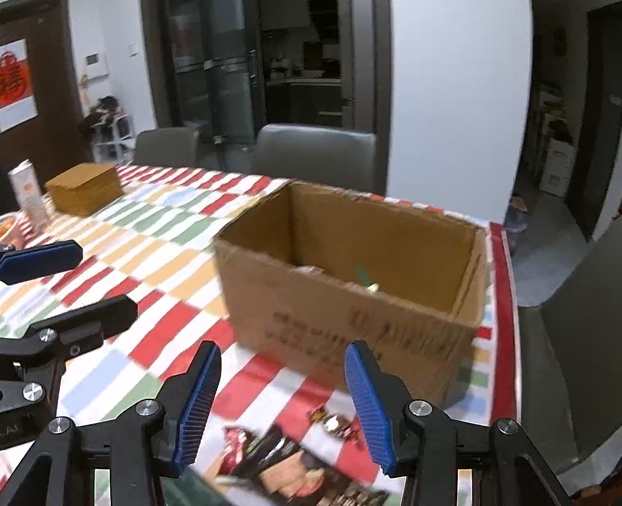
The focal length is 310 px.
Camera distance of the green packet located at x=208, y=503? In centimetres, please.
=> 19.0
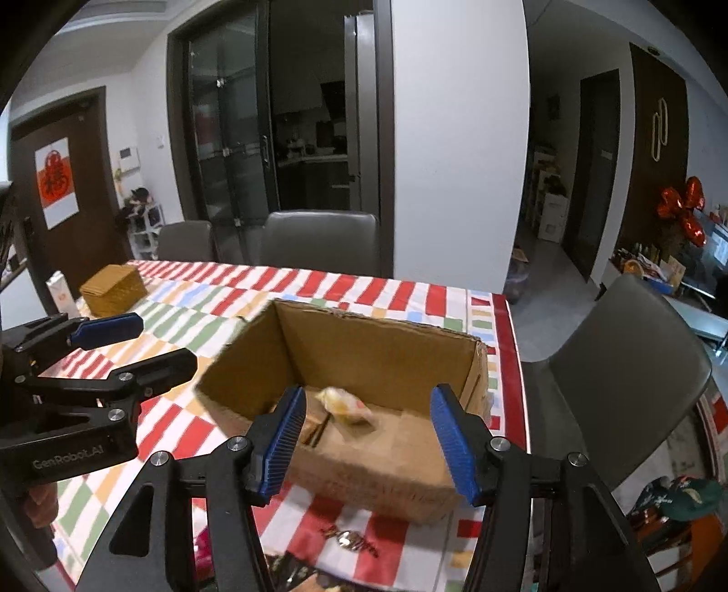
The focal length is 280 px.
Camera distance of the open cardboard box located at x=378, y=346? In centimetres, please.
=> 29.2
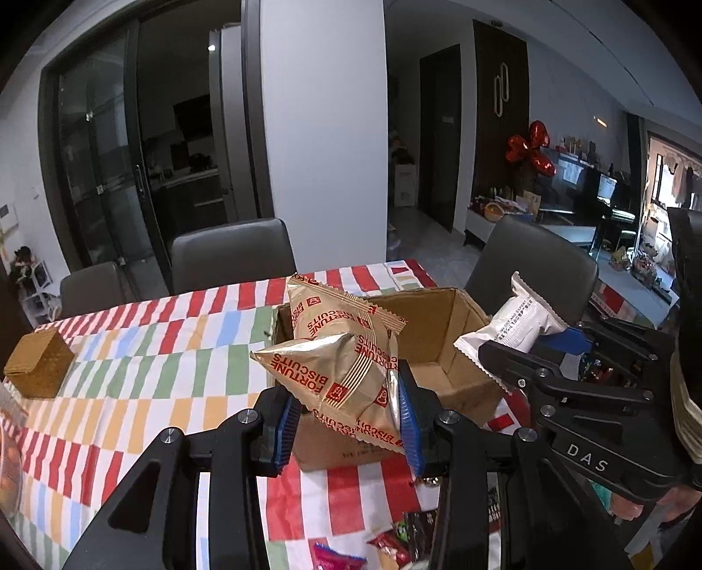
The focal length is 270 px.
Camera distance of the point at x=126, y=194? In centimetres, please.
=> 110.3
